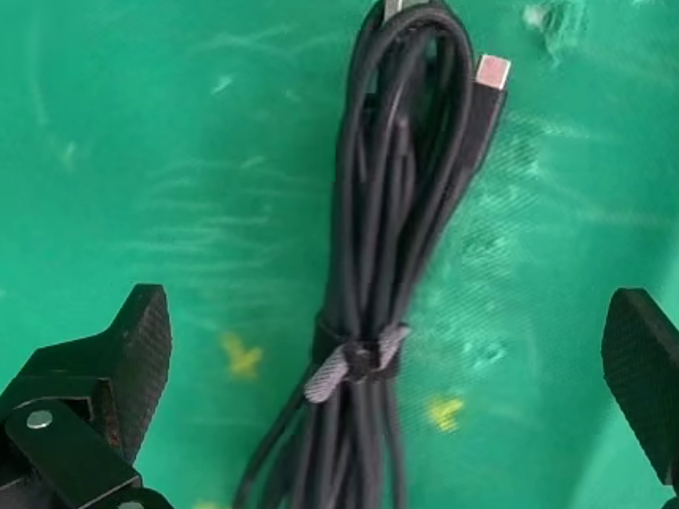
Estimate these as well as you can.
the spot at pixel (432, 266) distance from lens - 0.22 m.
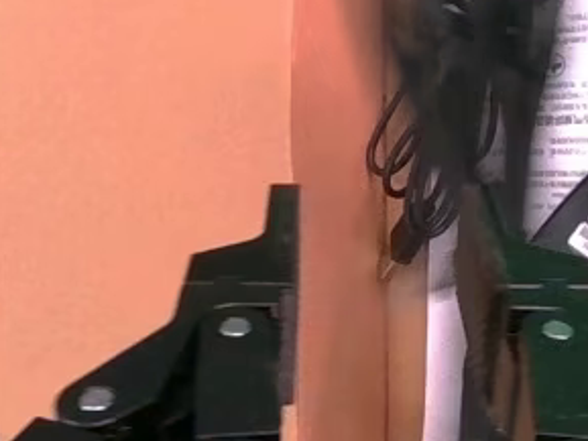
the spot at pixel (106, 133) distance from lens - 0.38 m.
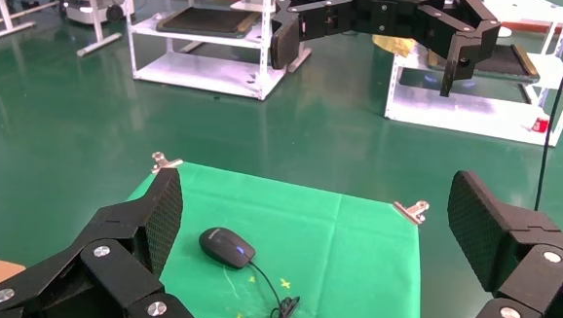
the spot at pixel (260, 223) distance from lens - 0.81 m.
